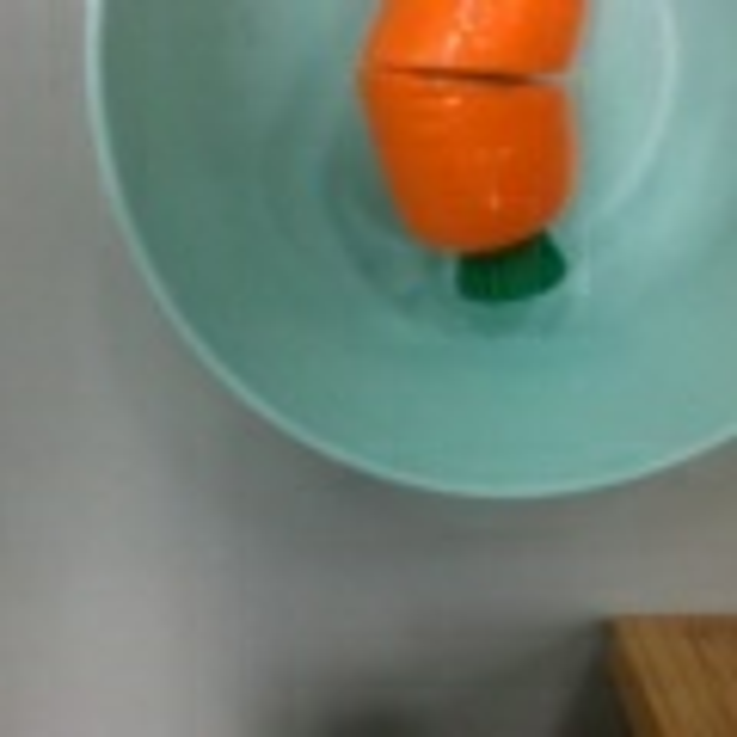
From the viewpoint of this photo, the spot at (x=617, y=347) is 182 mm away.
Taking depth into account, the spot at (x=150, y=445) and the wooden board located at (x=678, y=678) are 128 mm apart.
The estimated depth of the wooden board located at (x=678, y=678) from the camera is 208 mm.
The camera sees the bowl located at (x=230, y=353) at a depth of 150 mm.
